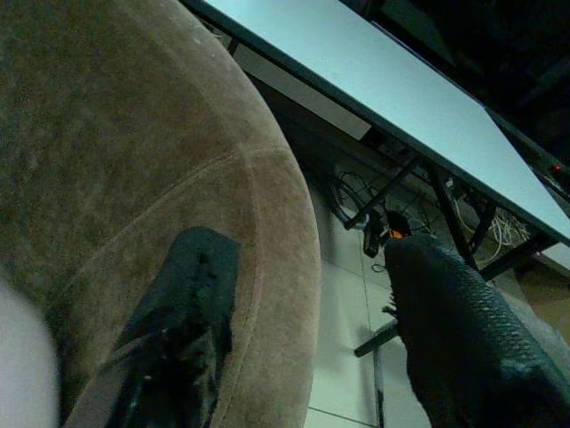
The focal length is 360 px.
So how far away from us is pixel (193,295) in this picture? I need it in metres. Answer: 0.066 m
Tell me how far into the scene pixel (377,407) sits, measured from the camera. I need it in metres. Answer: 1.312 m
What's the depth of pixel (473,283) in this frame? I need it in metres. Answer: 0.071 m
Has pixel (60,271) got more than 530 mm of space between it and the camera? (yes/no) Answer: no
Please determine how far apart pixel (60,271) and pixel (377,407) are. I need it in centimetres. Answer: 129.2 cm
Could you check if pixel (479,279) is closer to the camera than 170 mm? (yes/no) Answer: yes
